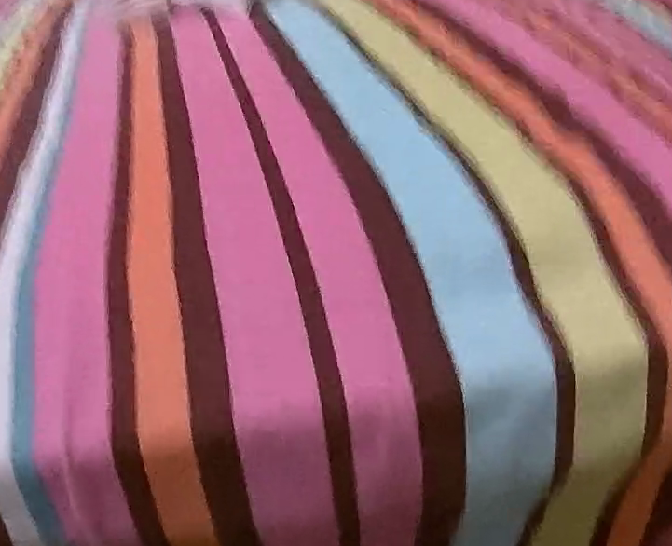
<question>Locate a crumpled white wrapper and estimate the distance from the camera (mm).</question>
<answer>This photo doesn't show any crumpled white wrapper.</answer>
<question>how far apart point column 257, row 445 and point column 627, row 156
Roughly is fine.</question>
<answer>The direct distance between point column 257, row 445 and point column 627, row 156 works out to 201 mm.</answer>
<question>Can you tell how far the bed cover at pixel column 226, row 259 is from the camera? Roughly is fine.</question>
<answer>The range from the camera to the bed cover at pixel column 226, row 259 is 193 mm.</answer>
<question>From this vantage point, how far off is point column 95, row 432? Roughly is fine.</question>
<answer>Looking through the camera, point column 95, row 432 is about 155 mm away.</answer>
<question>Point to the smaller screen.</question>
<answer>This photo doesn't show any smaller screen.</answer>
